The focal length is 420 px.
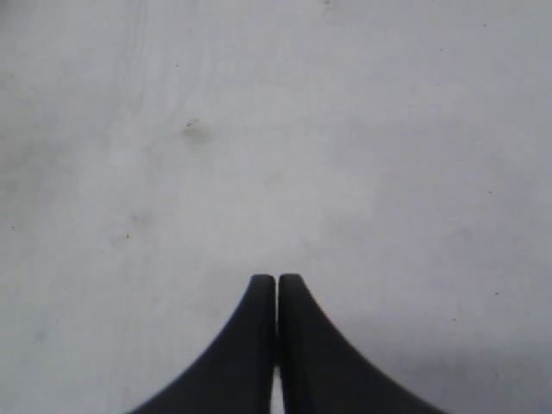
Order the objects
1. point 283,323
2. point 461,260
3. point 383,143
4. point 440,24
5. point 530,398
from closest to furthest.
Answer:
point 283,323
point 530,398
point 461,260
point 383,143
point 440,24

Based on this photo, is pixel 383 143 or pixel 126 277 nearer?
pixel 126 277

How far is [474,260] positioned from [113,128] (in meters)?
0.216

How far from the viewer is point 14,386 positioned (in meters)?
0.187

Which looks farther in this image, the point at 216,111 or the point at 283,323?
the point at 216,111

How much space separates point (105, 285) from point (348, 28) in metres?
0.227

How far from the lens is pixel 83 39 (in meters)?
0.303

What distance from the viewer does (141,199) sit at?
0.233m

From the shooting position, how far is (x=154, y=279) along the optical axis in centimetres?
21.0

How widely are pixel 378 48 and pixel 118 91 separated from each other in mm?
175

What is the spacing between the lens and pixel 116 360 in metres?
0.191

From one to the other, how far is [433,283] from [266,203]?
0.092 m

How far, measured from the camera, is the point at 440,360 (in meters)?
0.185

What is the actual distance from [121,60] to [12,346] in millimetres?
186

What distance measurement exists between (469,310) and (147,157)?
18.8 centimetres

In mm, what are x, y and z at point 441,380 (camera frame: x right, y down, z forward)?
(70, 82, 181)

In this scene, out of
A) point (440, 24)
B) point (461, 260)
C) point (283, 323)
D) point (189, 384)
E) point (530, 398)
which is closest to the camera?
point (189, 384)

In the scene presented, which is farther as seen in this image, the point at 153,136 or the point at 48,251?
the point at 153,136

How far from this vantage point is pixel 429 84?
0.268 m

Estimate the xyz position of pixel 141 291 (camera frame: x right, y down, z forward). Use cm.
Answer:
(-6.6, 5.0, 20.7)

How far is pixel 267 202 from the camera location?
0.229 meters

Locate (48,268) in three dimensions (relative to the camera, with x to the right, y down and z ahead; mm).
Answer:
(-115, 41, 215)

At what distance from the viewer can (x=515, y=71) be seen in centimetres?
27.1
